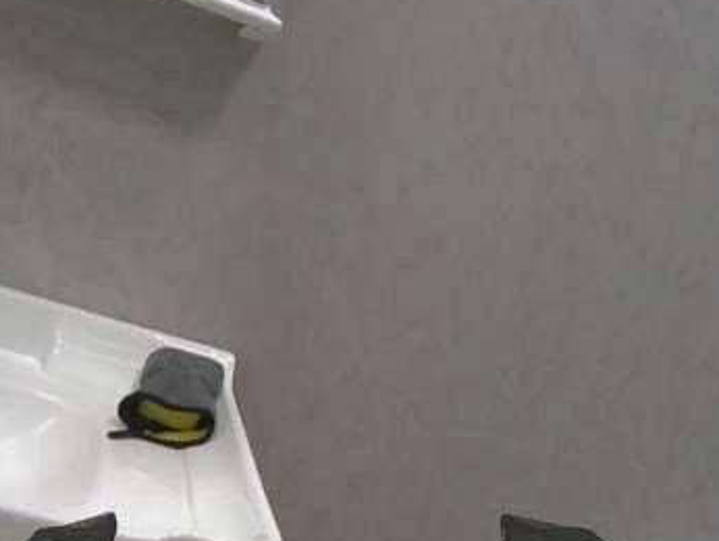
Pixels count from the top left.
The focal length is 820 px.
**Question:** How far is the point at (695, 130) from me, looking through this camera? In centimetres, please.
**Answer:** 107.7

**Question:** How far is the point at (522, 192) from me, looking through this camera? In centimetres, please.
**Answer:** 104.2

**Question:** How far is the point at (154, 73) from me, looking through this camera? In centimetres, please.
**Answer:** 92.1

**Question:** How far is the point at (92, 150) from me, looking through this camera? In centimetres, please.
**Answer:** 91.7

**Question:** How far is the point at (651, 188) from me, looking through this camera? In centimetres, please.
**Answer:** 107.9

**Question:** How far is the point at (620, 86) from me, looking through this camera? In centimetres, please.
**Answer:** 104.4

